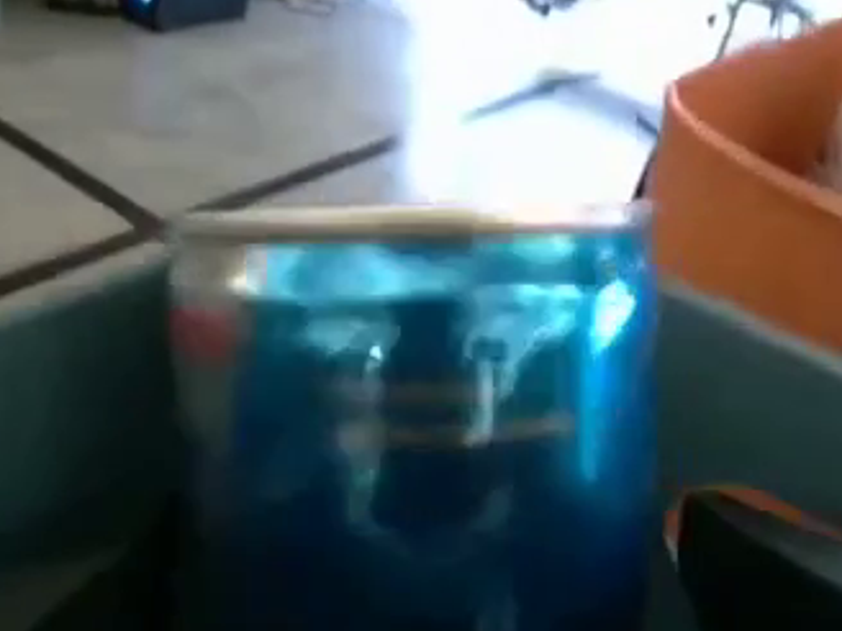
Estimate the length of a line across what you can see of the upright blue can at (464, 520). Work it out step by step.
Physical size: about 5.6 cm
Edges: (193, 527), (657, 516)
Size in the image = sqrt((657 - 193)^2 + (527 - 516)^2) = 464 px
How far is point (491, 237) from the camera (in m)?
0.087
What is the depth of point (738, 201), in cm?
17.0
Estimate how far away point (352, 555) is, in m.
0.089
